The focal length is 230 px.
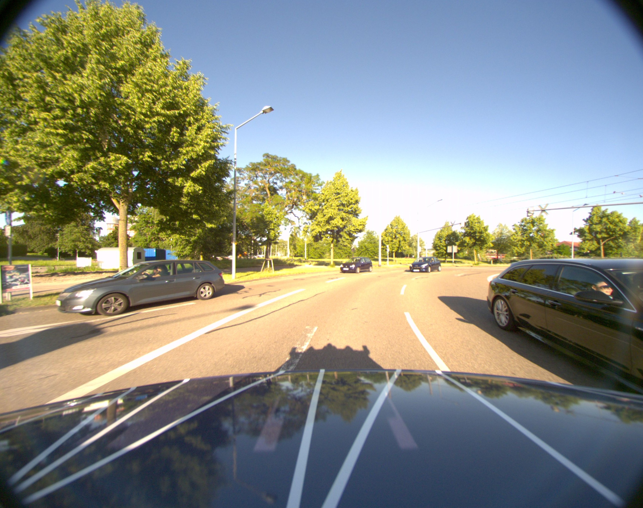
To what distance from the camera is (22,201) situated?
7.38 metres

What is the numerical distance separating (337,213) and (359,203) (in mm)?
3249

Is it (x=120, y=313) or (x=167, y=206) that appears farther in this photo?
(x=167, y=206)

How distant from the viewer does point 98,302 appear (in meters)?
5.65

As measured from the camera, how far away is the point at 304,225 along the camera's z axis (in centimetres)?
3129

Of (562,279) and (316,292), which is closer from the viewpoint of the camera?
(562,279)

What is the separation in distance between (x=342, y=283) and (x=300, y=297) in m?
4.62

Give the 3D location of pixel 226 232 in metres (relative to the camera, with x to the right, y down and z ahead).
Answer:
(-9.91, -2.50, 23.29)

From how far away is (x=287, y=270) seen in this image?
22698 mm

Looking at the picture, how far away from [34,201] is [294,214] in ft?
78.8

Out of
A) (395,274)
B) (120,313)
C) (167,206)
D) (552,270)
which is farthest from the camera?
(395,274)

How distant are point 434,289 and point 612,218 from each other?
49496 mm

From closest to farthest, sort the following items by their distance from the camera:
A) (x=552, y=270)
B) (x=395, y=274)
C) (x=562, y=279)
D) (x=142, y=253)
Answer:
(x=562, y=279), (x=552, y=270), (x=395, y=274), (x=142, y=253)

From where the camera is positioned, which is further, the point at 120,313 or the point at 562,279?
the point at 120,313

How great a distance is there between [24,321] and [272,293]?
22.9 ft

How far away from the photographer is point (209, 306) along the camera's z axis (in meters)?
7.62

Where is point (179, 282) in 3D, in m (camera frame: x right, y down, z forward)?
(-4.57, 0.83, 7.18)

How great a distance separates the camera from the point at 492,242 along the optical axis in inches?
1899

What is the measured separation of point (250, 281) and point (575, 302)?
44.1 ft

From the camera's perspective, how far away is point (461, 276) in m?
16.5

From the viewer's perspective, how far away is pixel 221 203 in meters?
11.6

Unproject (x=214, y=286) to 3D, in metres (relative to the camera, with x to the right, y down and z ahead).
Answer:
(-3.87, 1.06, 8.09)

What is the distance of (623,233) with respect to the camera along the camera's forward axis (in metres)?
36.2
